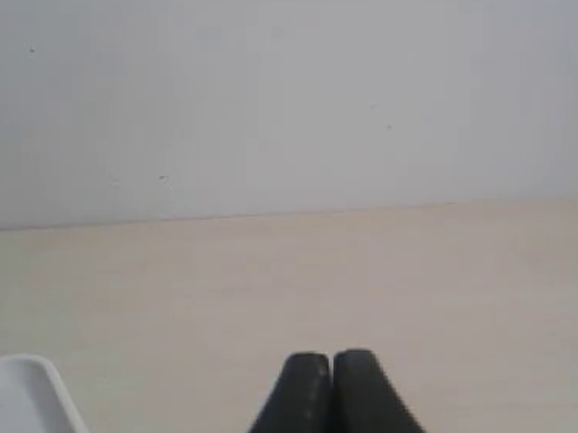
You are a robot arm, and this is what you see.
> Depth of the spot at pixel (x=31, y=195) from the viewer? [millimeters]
About 695 mm.
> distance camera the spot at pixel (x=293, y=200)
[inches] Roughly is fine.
About 27 in.
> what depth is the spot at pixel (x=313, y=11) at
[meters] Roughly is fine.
About 0.61 m.
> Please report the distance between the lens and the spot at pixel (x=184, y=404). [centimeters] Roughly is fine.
About 47 cm.
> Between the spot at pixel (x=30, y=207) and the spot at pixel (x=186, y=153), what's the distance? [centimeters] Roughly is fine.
About 15 cm.
